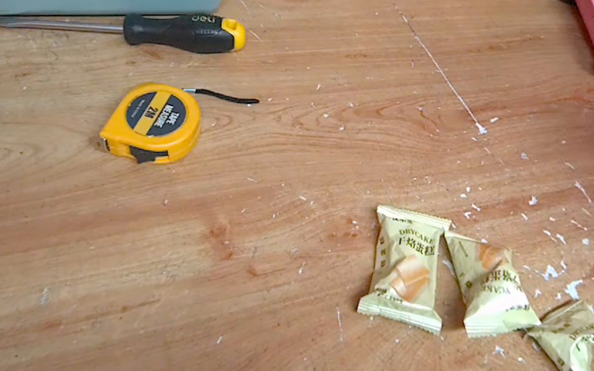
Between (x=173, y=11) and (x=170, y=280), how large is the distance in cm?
23.4

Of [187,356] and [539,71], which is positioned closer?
[187,356]

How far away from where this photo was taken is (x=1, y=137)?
0.388 m

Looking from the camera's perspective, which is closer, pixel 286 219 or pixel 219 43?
pixel 286 219

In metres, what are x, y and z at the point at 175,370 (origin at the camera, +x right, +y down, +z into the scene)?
(-0.065, 0.096, 0.314)

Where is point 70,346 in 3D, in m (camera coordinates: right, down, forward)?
(-0.123, 0.082, 0.317)

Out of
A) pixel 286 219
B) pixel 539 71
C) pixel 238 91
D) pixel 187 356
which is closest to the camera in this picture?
pixel 187 356

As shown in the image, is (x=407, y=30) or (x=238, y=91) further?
(x=407, y=30)

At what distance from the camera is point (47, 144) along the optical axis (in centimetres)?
38.9

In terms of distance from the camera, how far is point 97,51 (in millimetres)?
444

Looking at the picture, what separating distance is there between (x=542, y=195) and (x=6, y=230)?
38.6cm

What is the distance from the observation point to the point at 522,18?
54.2 cm

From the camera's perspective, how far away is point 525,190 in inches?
16.09

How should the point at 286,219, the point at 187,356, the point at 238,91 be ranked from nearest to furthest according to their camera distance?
1. the point at 187,356
2. the point at 286,219
3. the point at 238,91

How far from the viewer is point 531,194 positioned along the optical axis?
40.8cm

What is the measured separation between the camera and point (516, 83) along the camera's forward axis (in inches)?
18.97

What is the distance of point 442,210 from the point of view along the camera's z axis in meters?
0.390

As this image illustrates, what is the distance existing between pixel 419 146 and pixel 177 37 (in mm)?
220

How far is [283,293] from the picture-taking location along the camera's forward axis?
0.344 m

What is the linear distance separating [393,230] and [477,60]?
232mm

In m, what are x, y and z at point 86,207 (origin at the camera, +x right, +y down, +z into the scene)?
(-0.135, 0.011, 0.365)

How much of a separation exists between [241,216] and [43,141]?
14.9 cm

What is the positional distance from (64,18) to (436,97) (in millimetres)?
328
